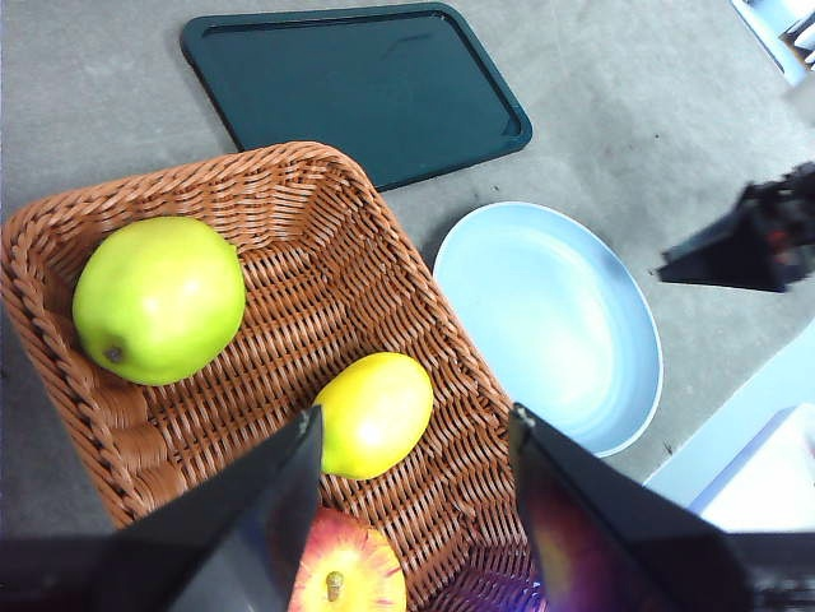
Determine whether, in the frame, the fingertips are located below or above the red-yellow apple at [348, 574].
above
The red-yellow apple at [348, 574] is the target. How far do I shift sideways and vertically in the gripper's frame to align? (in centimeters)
left by 3 centimeters, down by 11 centimeters
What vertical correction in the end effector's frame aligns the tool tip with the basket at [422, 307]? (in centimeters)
down by 5 centimeters
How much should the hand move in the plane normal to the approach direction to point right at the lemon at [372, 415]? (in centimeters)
left by 2 centimeters, down by 8 centimeters
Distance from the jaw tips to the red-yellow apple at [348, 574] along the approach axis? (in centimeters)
roughly 7 centimeters
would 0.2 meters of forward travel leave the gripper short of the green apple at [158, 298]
no
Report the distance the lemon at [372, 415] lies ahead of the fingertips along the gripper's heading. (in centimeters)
roughly 13 centimeters
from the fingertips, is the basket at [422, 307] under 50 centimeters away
yes
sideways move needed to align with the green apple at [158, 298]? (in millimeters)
left by 111 millimeters
